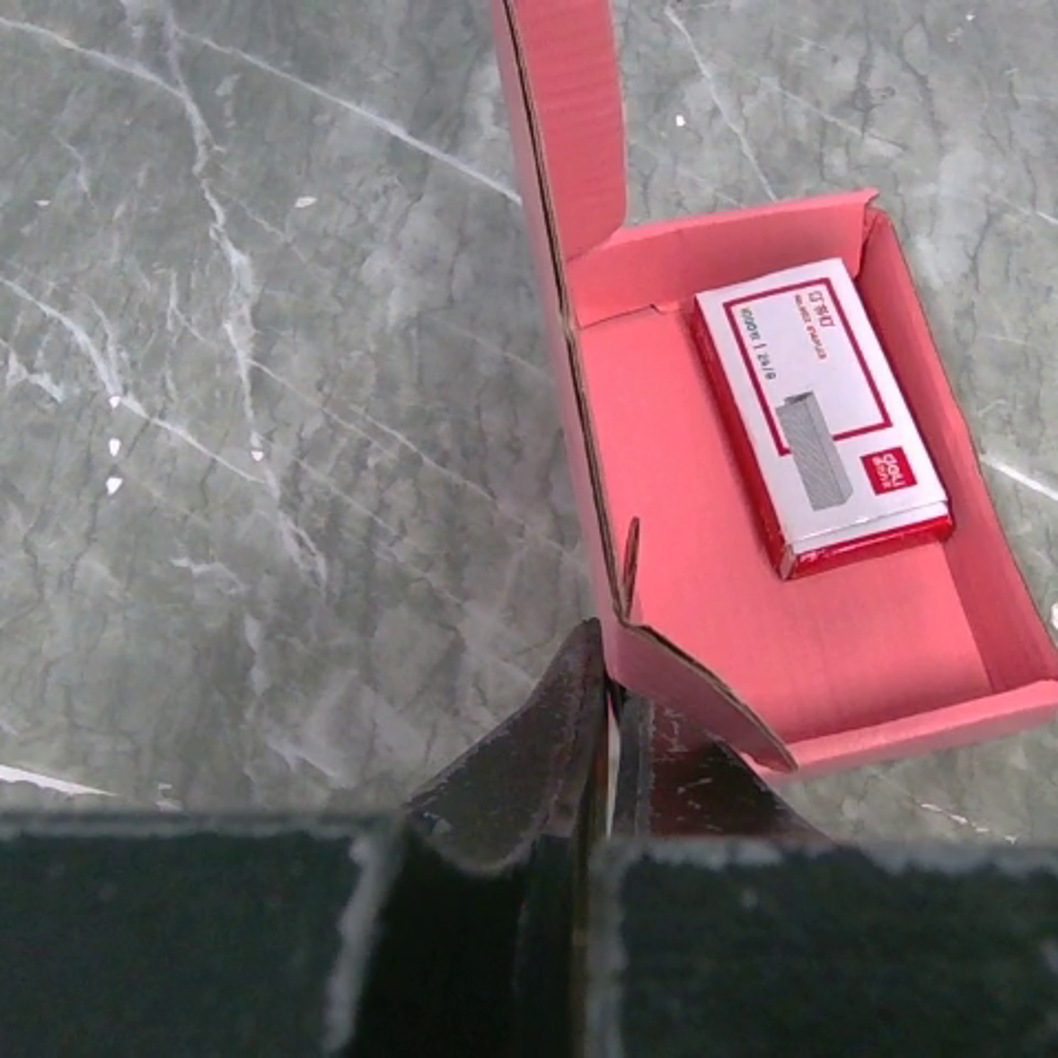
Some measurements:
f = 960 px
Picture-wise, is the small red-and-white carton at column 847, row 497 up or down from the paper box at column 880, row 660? Up.
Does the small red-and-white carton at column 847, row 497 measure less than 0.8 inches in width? No.
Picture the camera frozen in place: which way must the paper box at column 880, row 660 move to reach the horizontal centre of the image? Left.
